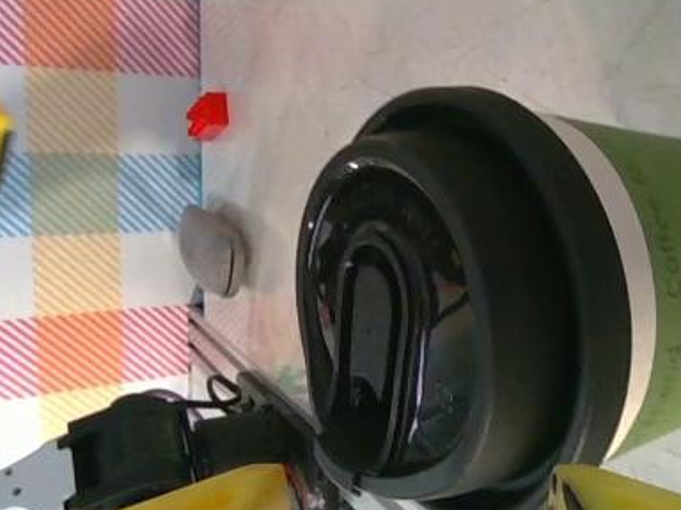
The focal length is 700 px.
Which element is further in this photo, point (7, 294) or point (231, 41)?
point (7, 294)

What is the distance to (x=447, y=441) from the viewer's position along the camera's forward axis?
4.73 inches

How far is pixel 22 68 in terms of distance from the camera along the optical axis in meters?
0.733

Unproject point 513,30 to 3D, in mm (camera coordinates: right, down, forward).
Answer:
(73, -95, 287)

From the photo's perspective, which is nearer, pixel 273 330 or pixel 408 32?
pixel 408 32

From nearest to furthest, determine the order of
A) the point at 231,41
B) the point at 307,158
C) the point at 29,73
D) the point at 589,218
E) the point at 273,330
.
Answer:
the point at 589,218 → the point at 307,158 → the point at 273,330 → the point at 231,41 → the point at 29,73

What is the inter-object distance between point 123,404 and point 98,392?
33.1 cm

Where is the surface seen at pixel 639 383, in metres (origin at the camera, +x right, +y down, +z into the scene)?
(0.052, 0.022, 0.117)

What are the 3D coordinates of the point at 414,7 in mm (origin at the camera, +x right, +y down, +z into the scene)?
(39, -129, 357)

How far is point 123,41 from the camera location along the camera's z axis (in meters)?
0.769

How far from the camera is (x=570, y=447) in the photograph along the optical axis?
114 millimetres

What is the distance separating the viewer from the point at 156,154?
0.802 meters

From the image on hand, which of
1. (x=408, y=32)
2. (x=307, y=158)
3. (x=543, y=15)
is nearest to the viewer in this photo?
(x=543, y=15)

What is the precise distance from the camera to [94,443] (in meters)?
0.493

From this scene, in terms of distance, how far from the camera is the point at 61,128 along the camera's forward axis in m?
0.756

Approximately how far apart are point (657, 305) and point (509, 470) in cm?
3.8

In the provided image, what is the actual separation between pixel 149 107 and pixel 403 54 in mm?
490

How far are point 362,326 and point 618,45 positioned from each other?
16.1cm

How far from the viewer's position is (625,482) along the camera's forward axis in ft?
0.262

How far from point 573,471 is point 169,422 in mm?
456

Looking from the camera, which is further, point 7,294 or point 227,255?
point 7,294

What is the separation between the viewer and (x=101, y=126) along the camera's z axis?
77.3 cm

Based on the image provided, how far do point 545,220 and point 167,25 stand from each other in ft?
2.471
